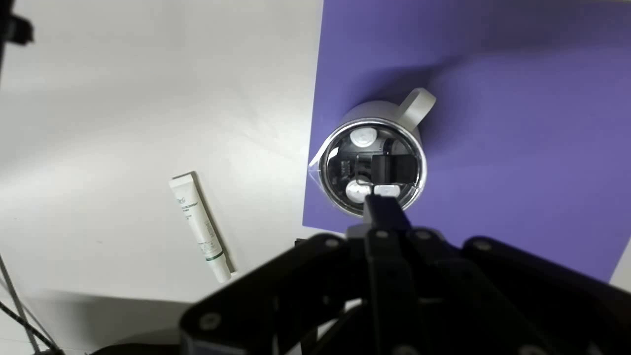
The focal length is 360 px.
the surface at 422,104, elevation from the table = 3.2 in
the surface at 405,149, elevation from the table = 3.7 in
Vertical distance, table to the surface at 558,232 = 0.0 in
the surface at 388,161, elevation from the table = 3.9 in
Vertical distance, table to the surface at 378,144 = 3.5 in
